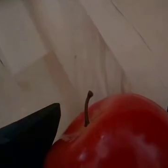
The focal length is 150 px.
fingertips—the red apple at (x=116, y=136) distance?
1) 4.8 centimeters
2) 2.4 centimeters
1
